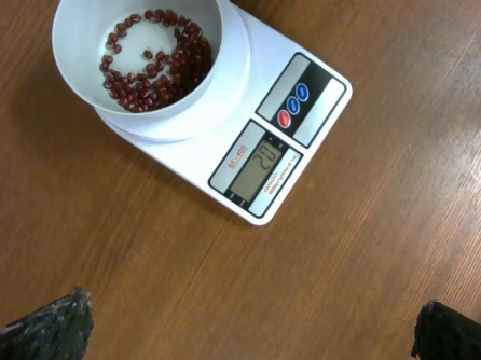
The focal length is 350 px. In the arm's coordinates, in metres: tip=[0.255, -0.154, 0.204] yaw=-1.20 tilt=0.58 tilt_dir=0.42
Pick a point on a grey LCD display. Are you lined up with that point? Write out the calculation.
Grey LCD display: at (264, 157)
Spot straight below the gripper: (265, 264)
Gap right in the image ≈ 0.000 m
Gap up in the image ≈ 0.090 m
Image right, in the arm's axes = (cos(yaw), sin(yaw)) = (cos(-1.20), sin(-1.20)) = (0.362, -0.932)
Image up, in the arm's axes = (-sin(yaw), cos(yaw)) = (0.932, 0.362)
Move = gap right × image right + gap up × image up = 0.000 × (0.362, -0.932) + 0.090 × (0.932, 0.362) = (0.084, 0.033) m
New position = tip + move = (0.255, -0.154) + (0.084, 0.033) = (0.339, -0.121) m
Distance to move = √(0.084² + 0.033²) = 0.090 m
Lined up (within 0.02 m)? 0.090 ≥ 0.02, so no
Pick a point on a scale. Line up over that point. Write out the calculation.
Scale: at (238, 144)
Spot straight below the gripper: (265, 264)
Gap right in the image ≈ -0.022 m
Gap up in the image ≈ 0.101 m
Image right, in the arm's axes = (cos(yaw), sin(yaw)) = (cos(-1.20), sin(-1.20)) = (0.362, -0.932)
Image up, in the arm's axes = (-sin(yaw), cos(yaw)) = (0.932, 0.362)
Move = gap right × image right + gap up × image up = -0.022 × (0.362, -0.932) + 0.101 × (0.932, 0.362) = (0.086, 0.057) m
New position = tip + move = (0.255, -0.154) + (0.086, 0.057) = (0.341, -0.097) m
Distance to move = √(0.086² + 0.057²) = 0.103 m
Already lined up (within 0.02 m)? 0.103 ≥ 0.02, so no
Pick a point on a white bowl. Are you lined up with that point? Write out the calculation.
White bowl: at (87, 17)
Spot straight below the gripper: (265, 264)
Gap right in the image ≈ -0.134 m
Gap up in the image ≈ 0.186 m
Image right, in the arm's axes = (cos(yaw), sin(yaw)) = (cos(-1.20), sin(-1.20)) = (0.362, -0.932)
Image up, in the arm's axes = (-sin(yaw), cos(yaw)) = (0.932, 0.362)
Move = gap right × image right + gap up × image up = -0.134 × (0.362, -0.932) + 0.186 × (0.932, 0.362) = (0.125, 0.192) m
New position = tip + move = (0.255, -0.154) + (0.125, 0.192) = (0.380, 0.038) m
Distance to move = √(0.125² + 0.192²) = 0.229 m
Lined up (within 0.02 m)? 0.229 ≥ 0.02, so no
